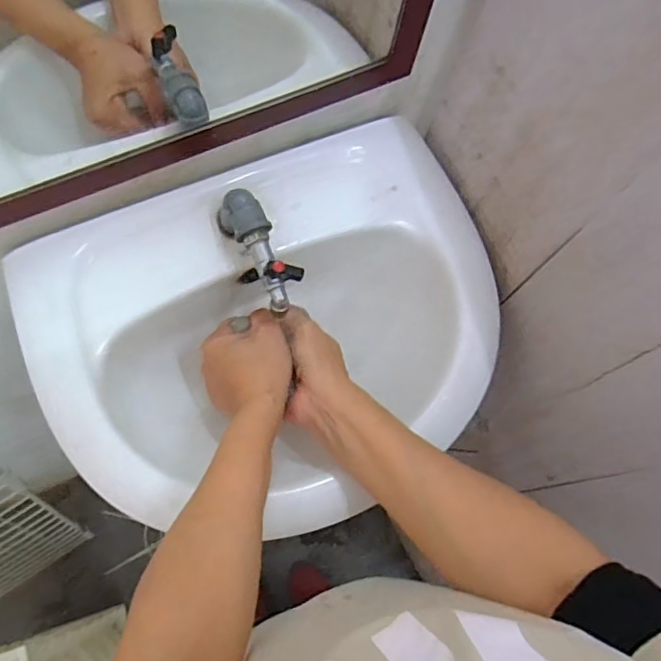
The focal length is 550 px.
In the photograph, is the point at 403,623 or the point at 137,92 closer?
the point at 403,623

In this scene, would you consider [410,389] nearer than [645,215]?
No

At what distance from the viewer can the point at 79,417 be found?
44.4 cm

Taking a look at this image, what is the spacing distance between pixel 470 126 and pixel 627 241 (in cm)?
19.0

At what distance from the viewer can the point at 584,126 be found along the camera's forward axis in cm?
42.4

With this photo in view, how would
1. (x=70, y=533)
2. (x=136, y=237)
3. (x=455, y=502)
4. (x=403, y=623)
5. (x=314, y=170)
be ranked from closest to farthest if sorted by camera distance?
(x=403, y=623) < (x=455, y=502) < (x=136, y=237) < (x=314, y=170) < (x=70, y=533)

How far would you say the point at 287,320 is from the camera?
496mm

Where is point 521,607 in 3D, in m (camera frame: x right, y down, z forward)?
(0.114, 0.167, 0.334)

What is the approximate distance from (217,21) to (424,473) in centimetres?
53.8

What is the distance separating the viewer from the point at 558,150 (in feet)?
1.484

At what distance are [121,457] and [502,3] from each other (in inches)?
18.77

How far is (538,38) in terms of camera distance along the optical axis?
1.419 ft

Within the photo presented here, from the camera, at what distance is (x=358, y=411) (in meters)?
0.447

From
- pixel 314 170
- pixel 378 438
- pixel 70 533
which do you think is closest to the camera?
pixel 378 438

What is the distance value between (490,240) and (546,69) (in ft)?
0.564

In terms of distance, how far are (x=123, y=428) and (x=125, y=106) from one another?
342 mm

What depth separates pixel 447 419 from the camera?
1.723ft

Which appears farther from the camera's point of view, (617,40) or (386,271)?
(386,271)

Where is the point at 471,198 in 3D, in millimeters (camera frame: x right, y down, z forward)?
(140, -132, 576)

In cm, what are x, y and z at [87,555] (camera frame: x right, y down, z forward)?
(-58.6, 54.4, 123.7)

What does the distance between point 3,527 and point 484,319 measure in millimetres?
799

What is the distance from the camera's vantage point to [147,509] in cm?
44.1

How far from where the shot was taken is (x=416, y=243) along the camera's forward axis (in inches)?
21.45
